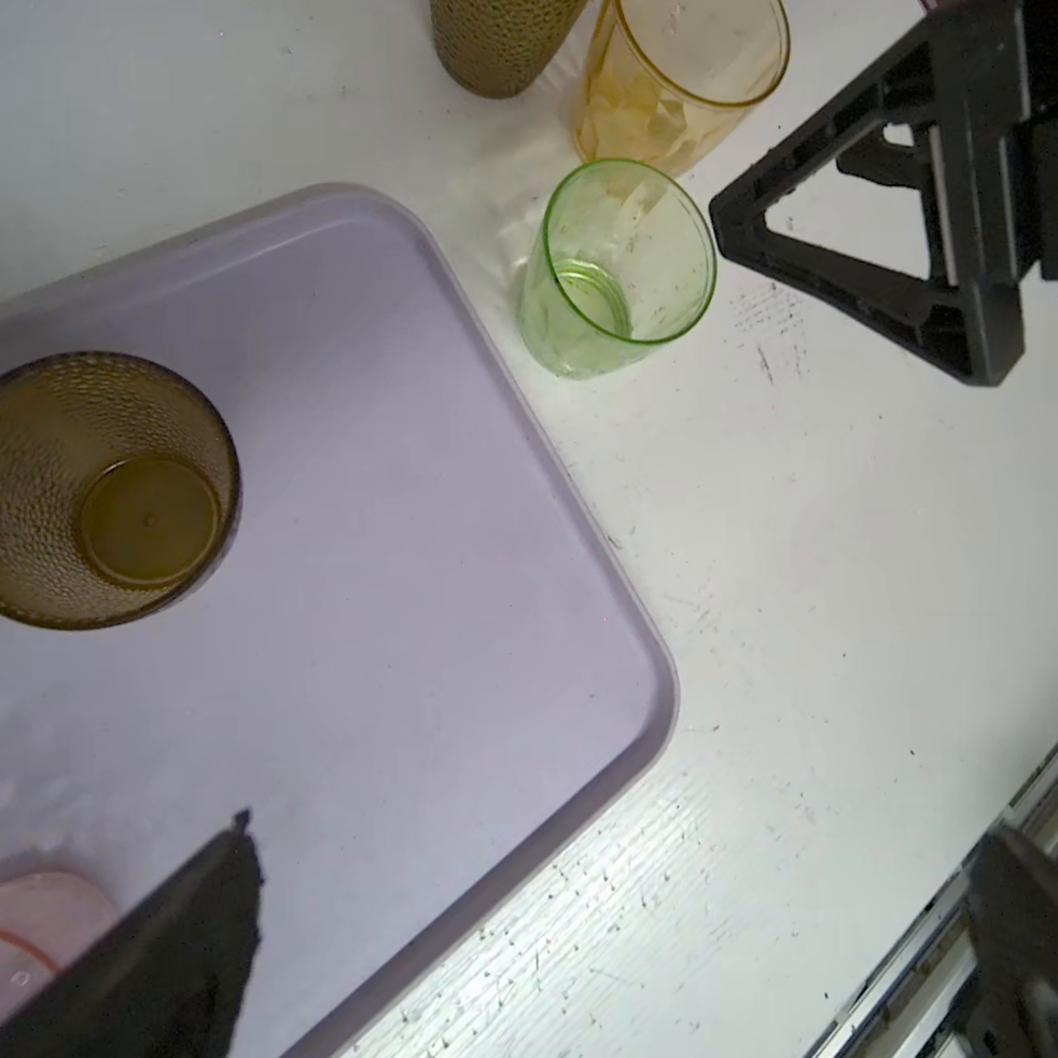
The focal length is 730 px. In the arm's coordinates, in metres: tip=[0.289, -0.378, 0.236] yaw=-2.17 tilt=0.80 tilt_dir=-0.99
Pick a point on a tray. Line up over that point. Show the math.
Tray: pixel (405, 686)
Where the gripper would land: (406, 726)
Offset right in the picture ~ -0.002 m
Offset up in the picture ~ 0.013 m
Picture right, in the arm's axes = (cos(yaw), sin(yaw)) = (cos(-2.17), sin(-2.17)) = (-0.564, -0.826)
Picture up, in the arm's axes = (-sin(yaw), cos(yaw)) = (0.826, -0.564)
Move = offset right * picture right + offset up * picture up = -0.002 * (-0.564, -0.826) + 0.013 * (0.826, -0.564) = (0.012, -0.006) m
Goal = tip + move = (0.289, -0.378) + (0.012, -0.006) = (0.301, -0.384) m
Distance to move = sqrt(0.012**2 + (-0.006)**2) = 0.013 m
Lined up before the move (within 0.02 m)? 0.013 < 0.02, so yes
